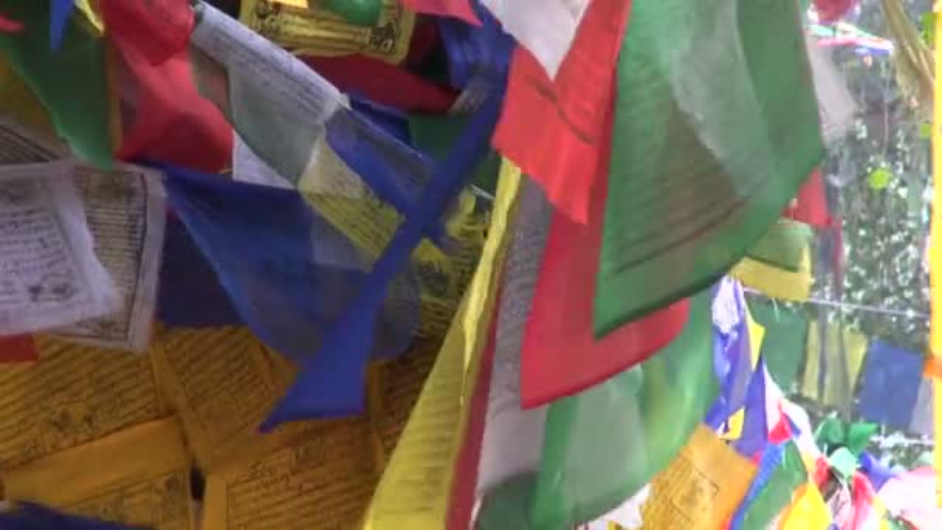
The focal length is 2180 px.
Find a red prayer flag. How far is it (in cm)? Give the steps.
Pixel: (570, 312)
Edges: (574, 392), (611, 98)
Size in pixels = √((611 - 574)² + (392 - 98)²) = 296 px
Real size ≈ 25.0 cm
Depth = focal length · real size / size in pixels = 2180 · 25.0 / 296 = 184.1 cm
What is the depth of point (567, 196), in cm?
178.0
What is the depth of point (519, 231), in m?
1.968
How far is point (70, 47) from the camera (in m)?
2.065
